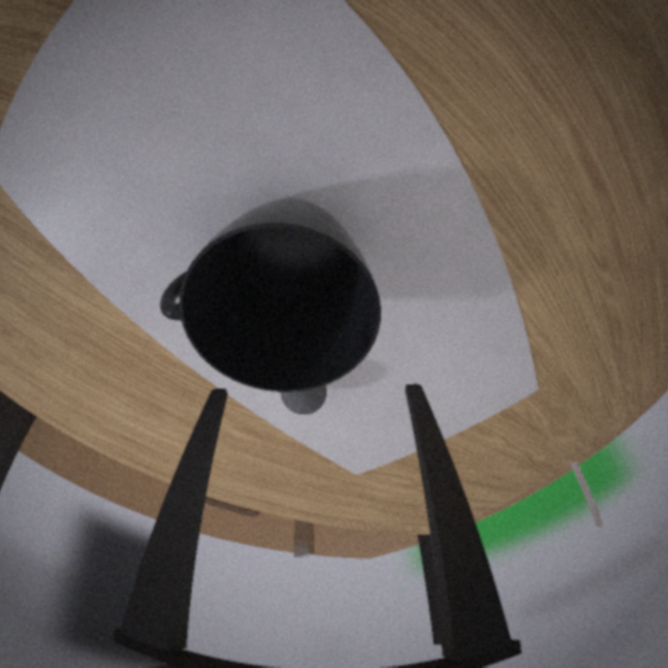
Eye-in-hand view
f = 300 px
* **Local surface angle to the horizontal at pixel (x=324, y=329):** 83°
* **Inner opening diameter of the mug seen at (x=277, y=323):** 9.6 cm
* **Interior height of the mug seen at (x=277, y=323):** 8.4 cm
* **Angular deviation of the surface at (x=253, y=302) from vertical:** 10°
